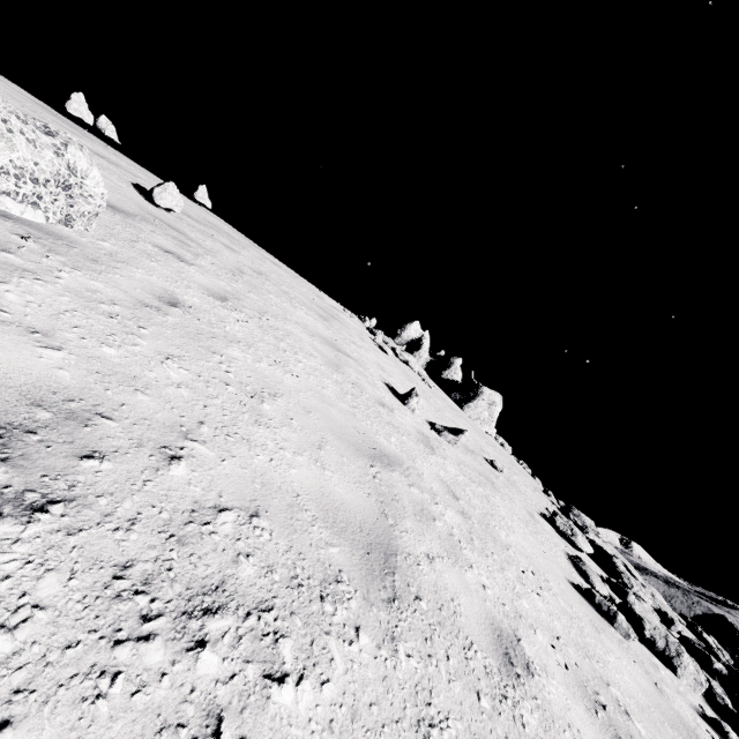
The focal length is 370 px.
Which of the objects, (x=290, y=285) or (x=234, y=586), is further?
(x=290, y=285)

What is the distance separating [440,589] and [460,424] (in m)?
10.6

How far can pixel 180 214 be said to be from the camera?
882cm

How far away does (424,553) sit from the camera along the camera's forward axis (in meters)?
2.98

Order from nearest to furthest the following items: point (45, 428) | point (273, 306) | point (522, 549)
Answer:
point (45, 428), point (522, 549), point (273, 306)

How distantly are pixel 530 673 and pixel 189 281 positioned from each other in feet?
17.7

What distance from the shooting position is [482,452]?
35.6 ft

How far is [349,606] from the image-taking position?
188 centimetres

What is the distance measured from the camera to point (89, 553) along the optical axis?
1258mm

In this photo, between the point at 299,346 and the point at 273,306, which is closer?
the point at 299,346

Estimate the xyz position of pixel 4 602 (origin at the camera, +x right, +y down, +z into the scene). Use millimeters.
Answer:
(-996, 634, 1007)

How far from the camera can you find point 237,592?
1.50m

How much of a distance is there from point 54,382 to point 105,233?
10.9 feet

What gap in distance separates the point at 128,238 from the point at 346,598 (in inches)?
197

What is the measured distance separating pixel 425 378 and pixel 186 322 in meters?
15.9

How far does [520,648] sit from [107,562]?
9.45 feet

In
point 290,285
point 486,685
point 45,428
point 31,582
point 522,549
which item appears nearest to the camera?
point 31,582

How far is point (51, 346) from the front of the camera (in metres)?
2.06

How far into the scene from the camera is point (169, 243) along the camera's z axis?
5934 millimetres

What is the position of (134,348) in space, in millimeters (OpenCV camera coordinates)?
(-1677, -152, 2637)

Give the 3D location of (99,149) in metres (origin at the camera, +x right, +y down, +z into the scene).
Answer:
(-6.49, -5.30, 8.90)

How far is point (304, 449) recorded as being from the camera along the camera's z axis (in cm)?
304

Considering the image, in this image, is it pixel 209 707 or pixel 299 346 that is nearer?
pixel 209 707
